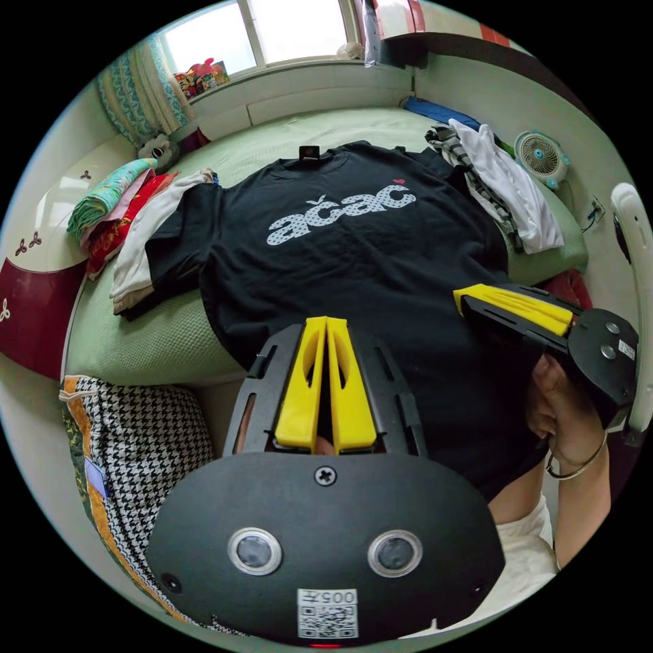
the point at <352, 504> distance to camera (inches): 1.6
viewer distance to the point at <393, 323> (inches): 9.0
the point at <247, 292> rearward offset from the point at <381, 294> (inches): 1.6
